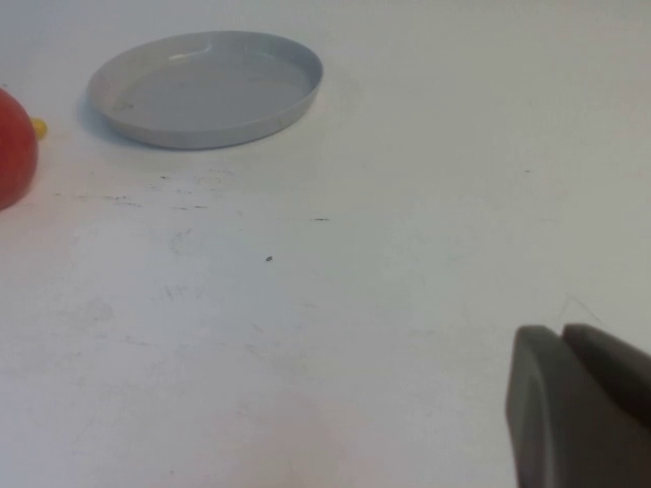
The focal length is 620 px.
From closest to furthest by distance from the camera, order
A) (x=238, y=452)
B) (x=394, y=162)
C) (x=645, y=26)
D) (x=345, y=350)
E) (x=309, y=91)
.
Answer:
(x=238, y=452) < (x=345, y=350) < (x=394, y=162) < (x=309, y=91) < (x=645, y=26)

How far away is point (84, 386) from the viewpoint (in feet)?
0.925

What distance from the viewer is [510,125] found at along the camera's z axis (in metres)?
0.454

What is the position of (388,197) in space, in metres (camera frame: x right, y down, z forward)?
(0.039, -0.029, 0.389)

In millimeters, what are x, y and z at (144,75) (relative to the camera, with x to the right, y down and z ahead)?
(-150, -140, 524)

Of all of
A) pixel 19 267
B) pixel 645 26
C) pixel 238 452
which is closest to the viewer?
pixel 238 452

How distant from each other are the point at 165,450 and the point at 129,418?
25mm

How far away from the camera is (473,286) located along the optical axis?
324mm

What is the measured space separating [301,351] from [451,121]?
24.3cm

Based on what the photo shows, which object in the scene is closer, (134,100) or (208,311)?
(208,311)

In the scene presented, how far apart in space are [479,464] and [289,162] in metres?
0.245

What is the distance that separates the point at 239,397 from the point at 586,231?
216 millimetres

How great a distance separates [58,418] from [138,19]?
498mm

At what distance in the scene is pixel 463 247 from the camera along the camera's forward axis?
34.9cm

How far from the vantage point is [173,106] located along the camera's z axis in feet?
1.602

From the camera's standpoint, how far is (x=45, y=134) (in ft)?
1.537

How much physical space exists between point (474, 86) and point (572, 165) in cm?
12.8

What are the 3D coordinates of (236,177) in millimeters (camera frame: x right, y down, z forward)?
(-59, -44, 415)

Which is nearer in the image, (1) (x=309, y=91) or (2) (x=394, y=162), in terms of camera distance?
(2) (x=394, y=162)

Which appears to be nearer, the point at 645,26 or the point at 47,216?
the point at 47,216

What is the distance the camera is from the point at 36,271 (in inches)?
13.62

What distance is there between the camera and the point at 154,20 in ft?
2.135

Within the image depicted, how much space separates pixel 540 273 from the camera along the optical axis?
0.330 metres
